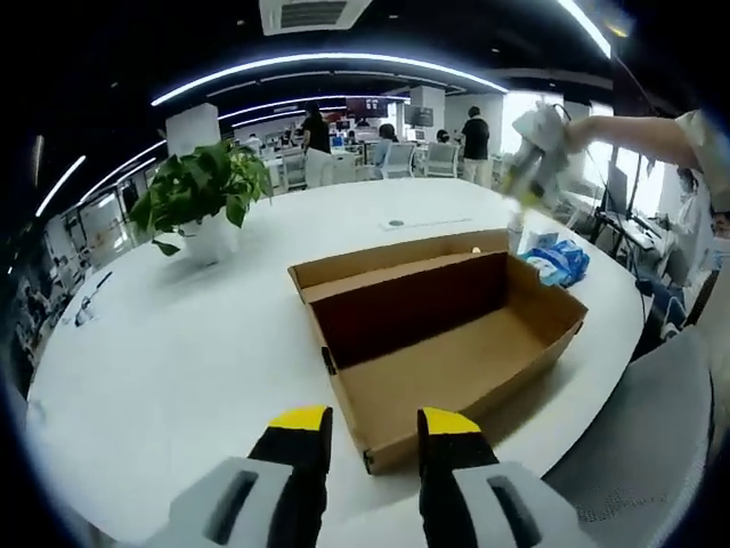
The depth of point (x=413, y=175) exceeds that of point (x=491, y=272) by 253.1 centimeters.
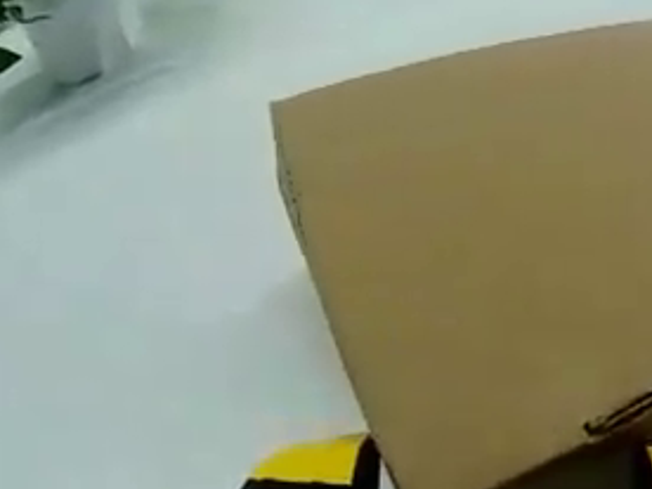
The depth of point (x=594, y=41) exceeds that of point (x=544, y=185) by 4.3 centimeters.
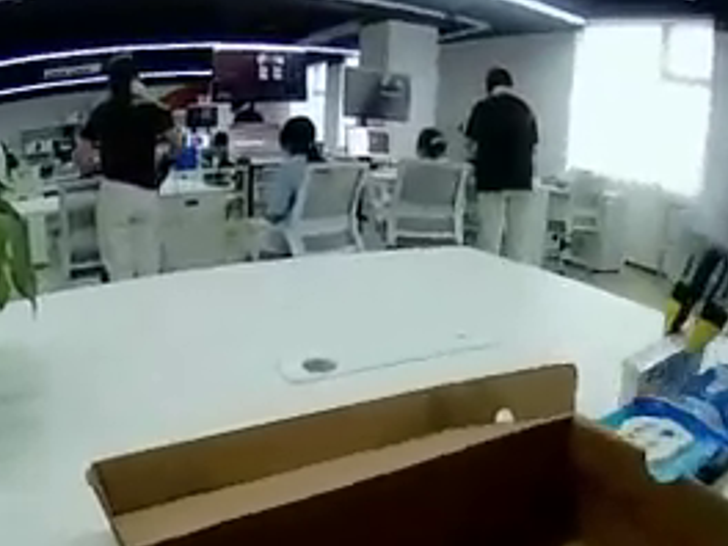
The depth of point (x=541, y=86) exceeds that of point (x=464, y=164) by 197.1 centimeters.
